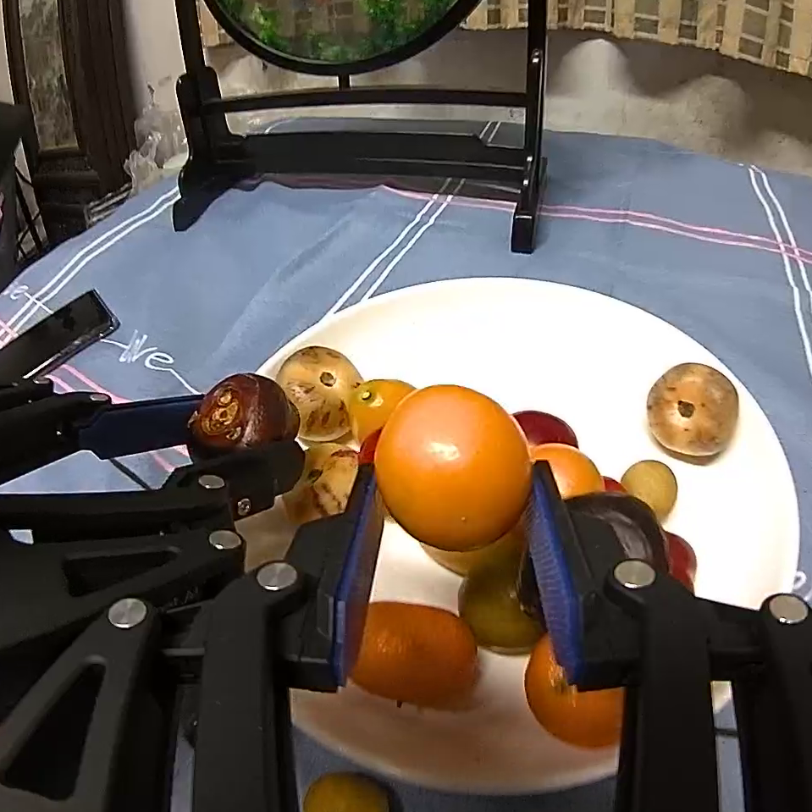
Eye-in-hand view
Q: If columns are counted from the image's left edge, is the mangosteen's column number minus the orange at <453, 477>'s negative or positive?
A: Negative.
Q: If something is placed just right of the mangosteen in the picture, is it on the side of the mangosteen that faces the orange at <453, 477>?
A: Yes.
